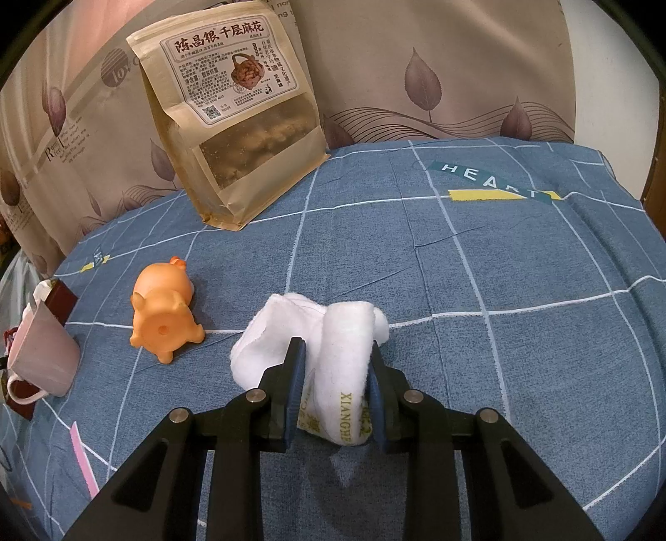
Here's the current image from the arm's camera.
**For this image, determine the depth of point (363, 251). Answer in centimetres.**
Close to 17.9 centimetres.

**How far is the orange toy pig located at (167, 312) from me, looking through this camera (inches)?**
5.2 inches.

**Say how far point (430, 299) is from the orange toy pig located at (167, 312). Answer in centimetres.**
approx 15.8 centimetres

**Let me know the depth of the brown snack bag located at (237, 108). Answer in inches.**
Depth: 7.5 inches.

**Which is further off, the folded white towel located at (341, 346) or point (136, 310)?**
Point (136, 310) is deeper.

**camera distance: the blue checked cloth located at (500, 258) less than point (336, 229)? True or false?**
True

